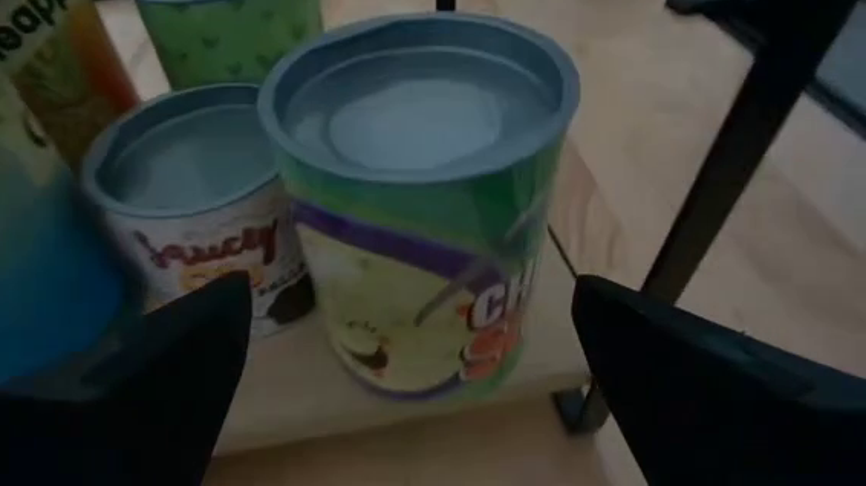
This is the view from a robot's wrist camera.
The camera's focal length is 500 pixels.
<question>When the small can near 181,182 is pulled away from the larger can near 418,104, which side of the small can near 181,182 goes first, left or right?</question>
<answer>left</answer>
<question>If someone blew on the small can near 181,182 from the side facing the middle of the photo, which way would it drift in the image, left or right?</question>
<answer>left</answer>
